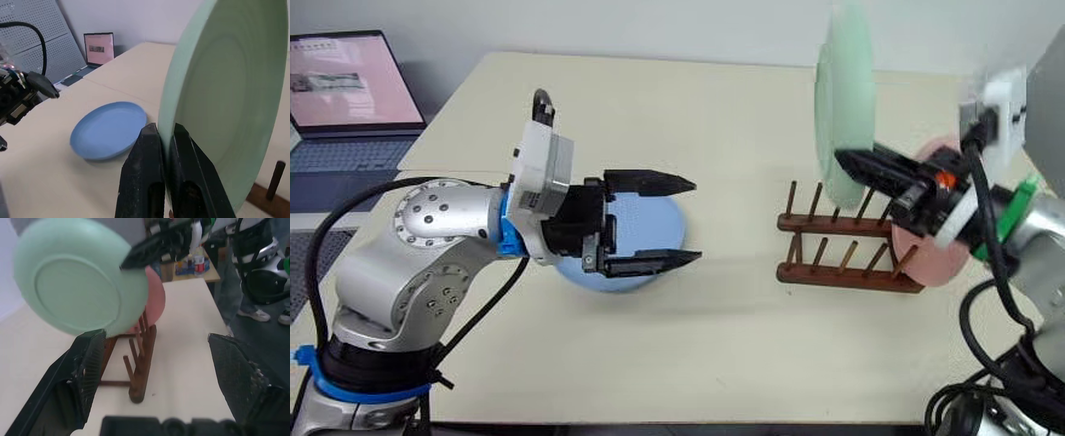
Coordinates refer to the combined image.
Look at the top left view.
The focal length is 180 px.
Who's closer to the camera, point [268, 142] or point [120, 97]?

point [268, 142]

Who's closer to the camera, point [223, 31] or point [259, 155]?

point [223, 31]

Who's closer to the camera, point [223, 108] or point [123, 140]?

point [223, 108]

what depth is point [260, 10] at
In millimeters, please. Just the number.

126

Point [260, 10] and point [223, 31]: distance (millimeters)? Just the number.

39

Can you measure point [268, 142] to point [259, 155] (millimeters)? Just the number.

17

